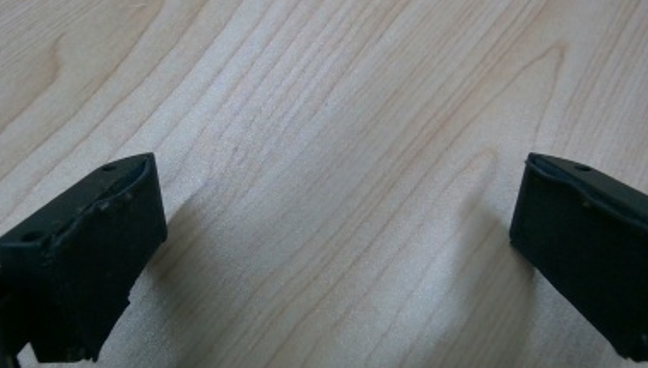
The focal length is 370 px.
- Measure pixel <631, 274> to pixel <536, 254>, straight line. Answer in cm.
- roughly 2.2 cm
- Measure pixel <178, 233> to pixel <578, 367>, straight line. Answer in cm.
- roughly 10.2 cm
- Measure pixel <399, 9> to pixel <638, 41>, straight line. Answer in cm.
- roughly 8.0 cm
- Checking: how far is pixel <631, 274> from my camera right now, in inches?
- roughly 2.4 in
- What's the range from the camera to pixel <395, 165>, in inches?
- roughly 4.2 in
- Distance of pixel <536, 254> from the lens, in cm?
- roughly 8.4 cm
